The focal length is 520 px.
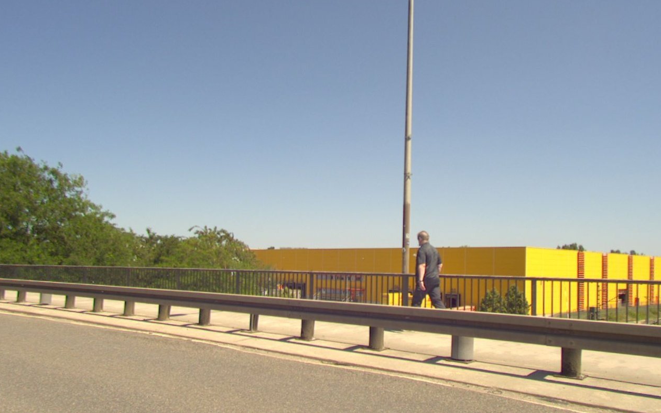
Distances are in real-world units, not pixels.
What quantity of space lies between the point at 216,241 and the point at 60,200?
1859cm

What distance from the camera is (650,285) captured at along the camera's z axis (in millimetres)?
7573

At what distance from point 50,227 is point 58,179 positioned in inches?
145

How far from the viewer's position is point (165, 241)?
4551 centimetres

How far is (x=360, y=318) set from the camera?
7229 mm

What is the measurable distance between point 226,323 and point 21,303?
7.80 meters

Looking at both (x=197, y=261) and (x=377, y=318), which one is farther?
(x=197, y=261)

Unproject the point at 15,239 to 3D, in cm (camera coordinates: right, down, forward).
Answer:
(-1883, 190, 3093)

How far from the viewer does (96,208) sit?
1395 inches

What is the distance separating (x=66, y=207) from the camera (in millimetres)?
32910

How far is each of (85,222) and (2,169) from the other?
5.65 meters

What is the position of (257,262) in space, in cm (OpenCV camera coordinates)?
(-670, 500, 4735)

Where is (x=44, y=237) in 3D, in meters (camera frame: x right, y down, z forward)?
(-19.01, 2.03, 34.47)

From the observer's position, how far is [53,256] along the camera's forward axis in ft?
121

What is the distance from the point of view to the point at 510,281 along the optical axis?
29.2 feet

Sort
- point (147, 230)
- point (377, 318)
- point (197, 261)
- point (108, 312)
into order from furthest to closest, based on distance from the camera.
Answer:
point (147, 230), point (197, 261), point (108, 312), point (377, 318)

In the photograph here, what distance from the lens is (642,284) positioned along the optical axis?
7.77m

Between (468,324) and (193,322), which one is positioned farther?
(193,322)

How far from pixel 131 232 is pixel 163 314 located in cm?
4636

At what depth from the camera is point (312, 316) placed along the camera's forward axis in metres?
7.77

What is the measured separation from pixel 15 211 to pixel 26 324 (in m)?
22.7

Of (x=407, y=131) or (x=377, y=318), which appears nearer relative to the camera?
(x=377, y=318)

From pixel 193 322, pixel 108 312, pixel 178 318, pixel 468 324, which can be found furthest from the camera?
pixel 108 312
